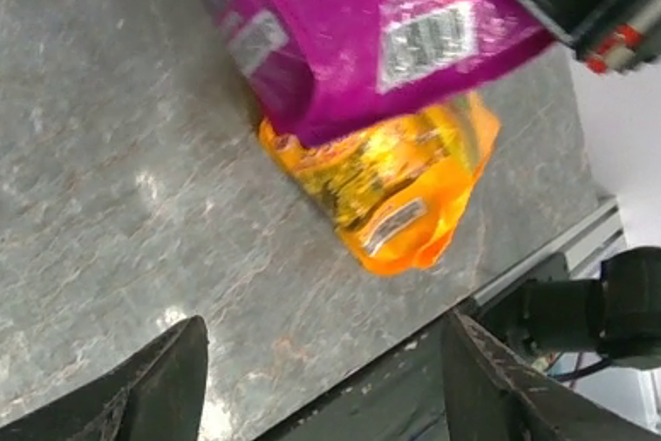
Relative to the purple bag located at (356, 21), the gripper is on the left.
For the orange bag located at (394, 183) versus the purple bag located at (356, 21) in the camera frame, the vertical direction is down.
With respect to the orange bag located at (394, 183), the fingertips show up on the left side of the frame.
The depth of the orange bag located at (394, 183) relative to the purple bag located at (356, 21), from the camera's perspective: farther.
